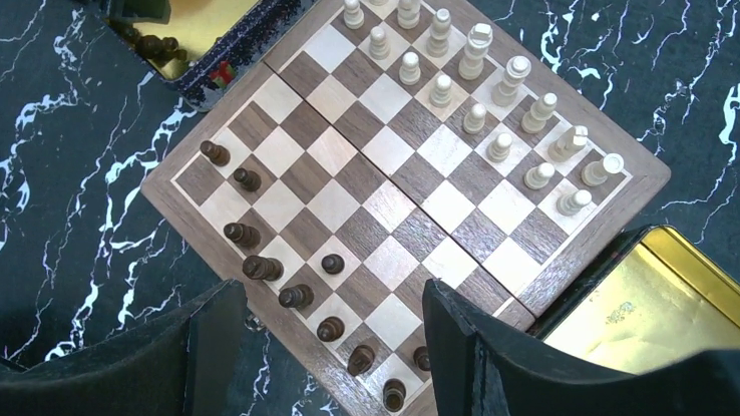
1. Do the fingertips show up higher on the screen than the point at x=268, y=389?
yes
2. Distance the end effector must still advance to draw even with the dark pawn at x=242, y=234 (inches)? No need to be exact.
5
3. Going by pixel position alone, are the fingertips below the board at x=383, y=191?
yes
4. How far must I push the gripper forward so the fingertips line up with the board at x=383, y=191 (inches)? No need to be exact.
6
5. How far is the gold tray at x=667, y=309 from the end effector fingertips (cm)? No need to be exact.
29
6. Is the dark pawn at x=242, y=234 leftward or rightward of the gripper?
left
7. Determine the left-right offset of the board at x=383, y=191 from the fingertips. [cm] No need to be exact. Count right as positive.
3
